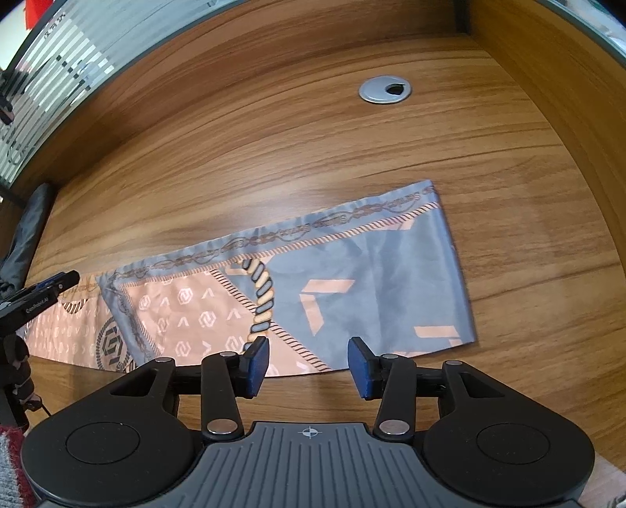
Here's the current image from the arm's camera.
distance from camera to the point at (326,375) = 0.205 meters
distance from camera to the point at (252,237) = 0.273 meters
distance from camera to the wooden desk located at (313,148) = 0.295 meters
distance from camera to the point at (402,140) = 0.264 meters
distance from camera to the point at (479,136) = 0.238 meters
